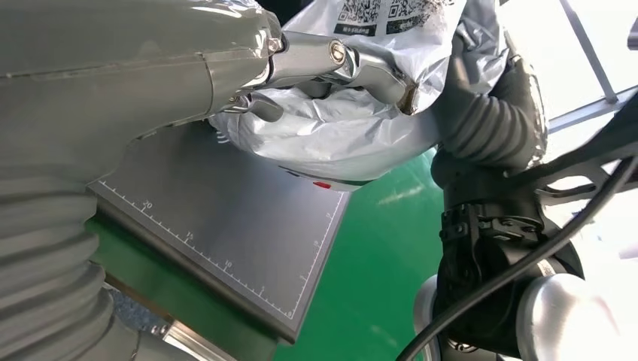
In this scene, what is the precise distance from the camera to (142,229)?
275mm

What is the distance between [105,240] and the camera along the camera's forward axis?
0.888 feet
